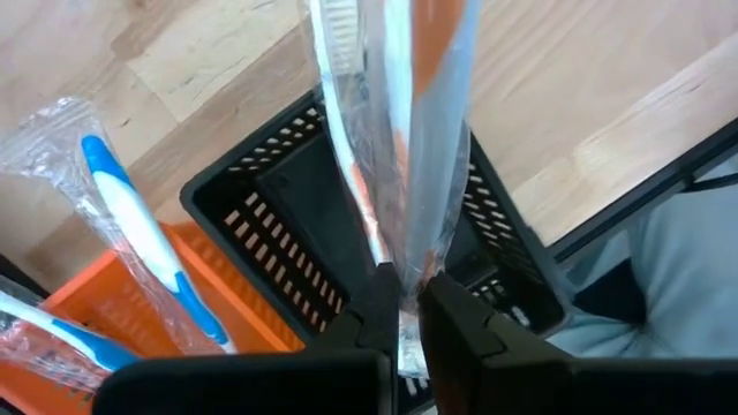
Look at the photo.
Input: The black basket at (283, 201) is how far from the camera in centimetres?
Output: I'd say 20.8 cm.
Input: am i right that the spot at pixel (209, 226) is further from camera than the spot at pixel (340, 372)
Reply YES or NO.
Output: YES
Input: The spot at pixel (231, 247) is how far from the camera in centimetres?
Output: It's roughly 15.9 cm from the lens.
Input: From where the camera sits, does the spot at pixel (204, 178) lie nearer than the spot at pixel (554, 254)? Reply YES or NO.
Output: YES
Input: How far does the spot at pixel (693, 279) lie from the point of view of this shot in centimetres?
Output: 41.8 cm from the camera.
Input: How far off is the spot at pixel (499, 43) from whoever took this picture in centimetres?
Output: The spot at pixel (499, 43) sits about 19.3 cm away.
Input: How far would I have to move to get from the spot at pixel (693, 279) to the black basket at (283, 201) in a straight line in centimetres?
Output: ~47.2 cm
